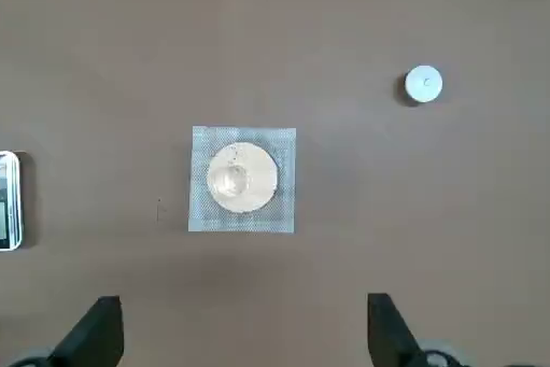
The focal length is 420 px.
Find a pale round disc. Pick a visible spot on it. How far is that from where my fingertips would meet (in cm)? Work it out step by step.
Where the fingertips would meet: at (248, 297), depth ~ 15.6 cm
Pale round disc: at (242, 171), depth ~ 49.2 cm
Ahead = object depth - fingertip depth = 49.2 - 15.6 = 33.6 cm
Right of the fingertips ~ -2.5 cm
Down from the fingertips ~ -3.1 cm
Straight-line distance = sqrt(ahead**2 + right**2 + down**2) = sqrt(33.6**2 + (-2.5)**2 + (-3.1)**2) = 33.8 cm
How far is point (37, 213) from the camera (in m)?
0.63
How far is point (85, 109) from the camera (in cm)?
63.4
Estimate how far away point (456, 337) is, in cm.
60.2
